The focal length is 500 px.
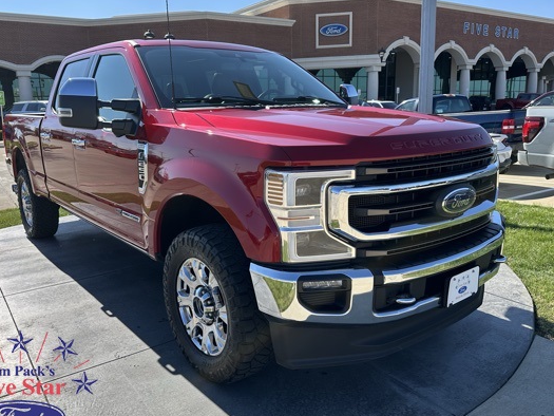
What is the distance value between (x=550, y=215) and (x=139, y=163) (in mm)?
5571

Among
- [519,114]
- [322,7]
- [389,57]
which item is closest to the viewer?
[519,114]

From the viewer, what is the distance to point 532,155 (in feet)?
26.4

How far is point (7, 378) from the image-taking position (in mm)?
3067

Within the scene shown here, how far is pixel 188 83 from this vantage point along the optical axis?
3.59 m

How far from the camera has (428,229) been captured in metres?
2.58

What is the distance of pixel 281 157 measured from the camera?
231cm

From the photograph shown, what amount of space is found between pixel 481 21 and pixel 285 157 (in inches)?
2032

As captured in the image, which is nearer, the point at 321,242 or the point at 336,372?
the point at 321,242

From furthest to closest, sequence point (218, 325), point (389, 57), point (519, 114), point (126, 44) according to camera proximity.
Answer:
point (389, 57)
point (519, 114)
point (126, 44)
point (218, 325)

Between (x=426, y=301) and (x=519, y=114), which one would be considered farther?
(x=519, y=114)

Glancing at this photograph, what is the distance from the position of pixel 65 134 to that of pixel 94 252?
5.45 feet

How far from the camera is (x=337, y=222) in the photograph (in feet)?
7.63

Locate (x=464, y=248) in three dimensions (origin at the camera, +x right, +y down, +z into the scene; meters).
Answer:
(1.05, 0.23, 2.83)

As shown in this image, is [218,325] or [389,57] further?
[389,57]

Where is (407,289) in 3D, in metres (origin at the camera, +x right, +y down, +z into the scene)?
(0.66, 0.41, 2.56)

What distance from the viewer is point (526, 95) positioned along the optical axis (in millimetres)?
33779

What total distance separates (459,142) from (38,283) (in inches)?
154

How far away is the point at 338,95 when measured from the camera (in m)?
4.43

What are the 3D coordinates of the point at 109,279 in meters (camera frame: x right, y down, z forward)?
(-1.61, 0.68, 4.81)

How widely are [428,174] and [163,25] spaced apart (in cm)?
3933

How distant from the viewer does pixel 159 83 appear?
3.48m

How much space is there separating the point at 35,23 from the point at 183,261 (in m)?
40.5
